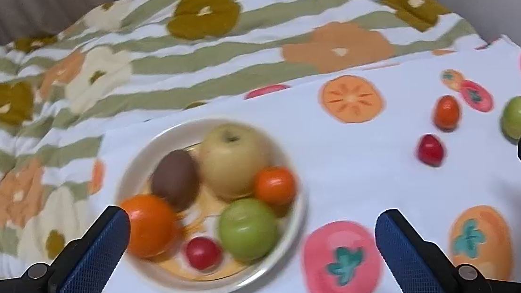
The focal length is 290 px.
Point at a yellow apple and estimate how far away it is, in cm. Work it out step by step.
Pixel: (233, 161)
Edges: (210, 190), (252, 128)
Span in the image = √((252 − 210)² + (190 − 128)²) = 75 px
Physical span ≈ 7.0 cm
Depth = focal length × physical span / span in the image = 290 × 7.0 / 75 = 27.1 cm
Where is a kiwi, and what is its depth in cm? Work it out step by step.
Pixel: (175, 178)
Edges: (158, 163), (198, 193)
Span in the image = √((198 − 158)² + (193 − 163)²) = 50 px
Physical span ≈ 5.1 cm
Depth = focal length × physical span / span in the image = 290 × 5.1 / 50 = 29.6 cm
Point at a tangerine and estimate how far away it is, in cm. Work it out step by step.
Pixel: (276, 185)
Edges: (258, 173), (294, 199)
Span in the image = √((294 − 258)² + (199 − 173)²) = 44 px
Physical span ≈ 3.8 cm
Depth = focal length × physical span / span in the image = 290 × 3.8 / 44 = 25.0 cm
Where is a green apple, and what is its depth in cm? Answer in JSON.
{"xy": [248, 229], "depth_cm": 22.0}
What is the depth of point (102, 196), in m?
0.32
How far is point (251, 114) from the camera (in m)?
0.37
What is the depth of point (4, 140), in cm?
65.3
